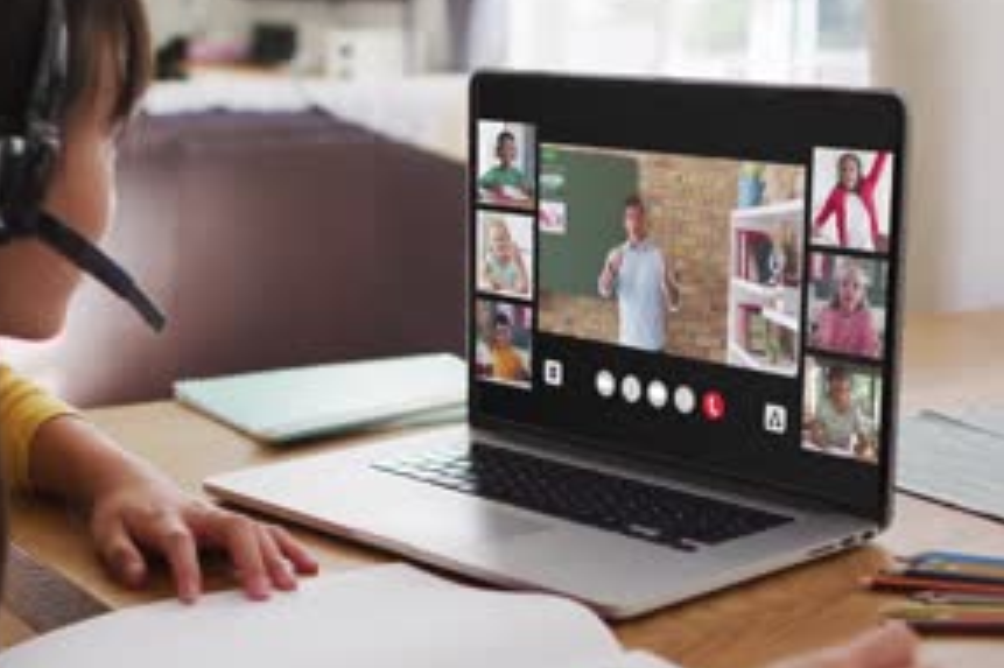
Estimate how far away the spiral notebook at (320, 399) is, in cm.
142.4
